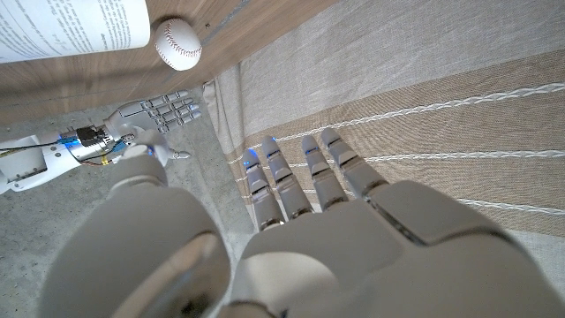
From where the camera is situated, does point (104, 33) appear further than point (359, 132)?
No

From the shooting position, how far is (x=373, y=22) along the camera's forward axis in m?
0.454

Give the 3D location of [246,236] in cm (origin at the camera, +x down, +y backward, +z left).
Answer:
(41.3, -122.0, 19.5)

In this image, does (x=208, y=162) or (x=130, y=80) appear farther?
(x=208, y=162)

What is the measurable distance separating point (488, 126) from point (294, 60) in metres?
0.493

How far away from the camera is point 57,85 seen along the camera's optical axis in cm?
44.3

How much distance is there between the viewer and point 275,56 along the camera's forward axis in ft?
2.176

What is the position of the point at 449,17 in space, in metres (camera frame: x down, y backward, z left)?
(-0.256, -0.374, -0.326)

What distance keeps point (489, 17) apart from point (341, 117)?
321mm

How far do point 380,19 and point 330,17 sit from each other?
0.128 meters

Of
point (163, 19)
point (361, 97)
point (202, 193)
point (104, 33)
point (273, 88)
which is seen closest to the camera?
point (104, 33)

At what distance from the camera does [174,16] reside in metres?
0.326

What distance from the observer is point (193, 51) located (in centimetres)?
34.3

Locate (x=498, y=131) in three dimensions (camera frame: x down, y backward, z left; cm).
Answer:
(-5.8, -38.3, -42.9)

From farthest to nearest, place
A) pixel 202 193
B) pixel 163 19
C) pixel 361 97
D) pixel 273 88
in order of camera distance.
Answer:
pixel 202 193 → pixel 273 88 → pixel 361 97 → pixel 163 19

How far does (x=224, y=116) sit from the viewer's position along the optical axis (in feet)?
3.255

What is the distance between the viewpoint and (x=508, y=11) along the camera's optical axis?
32.9 cm

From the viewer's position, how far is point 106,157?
45.5 cm

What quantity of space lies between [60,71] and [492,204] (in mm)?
926

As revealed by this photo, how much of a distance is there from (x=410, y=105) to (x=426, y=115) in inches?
1.53

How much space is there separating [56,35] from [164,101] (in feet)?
1.067

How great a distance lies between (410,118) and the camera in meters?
0.473
